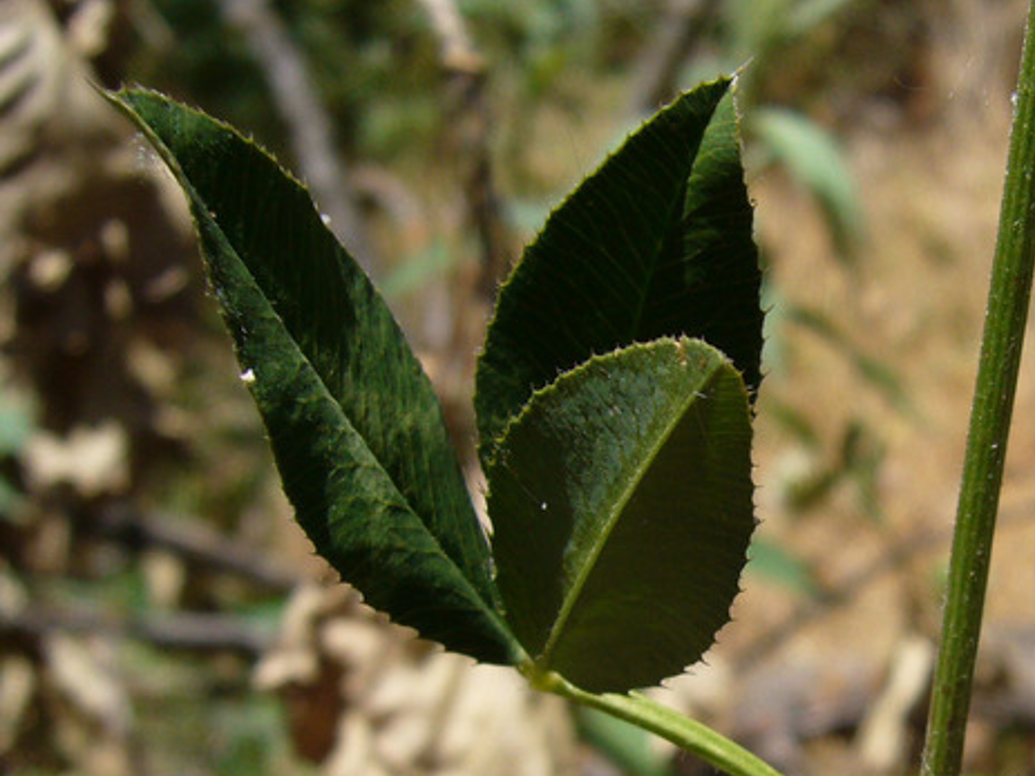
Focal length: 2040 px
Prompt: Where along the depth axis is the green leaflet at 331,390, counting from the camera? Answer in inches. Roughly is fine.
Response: 3 inches

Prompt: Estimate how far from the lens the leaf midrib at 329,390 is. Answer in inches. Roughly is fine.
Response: 3 inches

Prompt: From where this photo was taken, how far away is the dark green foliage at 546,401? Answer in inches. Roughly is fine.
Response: 3 inches

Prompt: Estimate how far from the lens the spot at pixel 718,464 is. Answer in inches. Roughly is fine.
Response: 3 inches

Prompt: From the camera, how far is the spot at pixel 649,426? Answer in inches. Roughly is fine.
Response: 3 inches

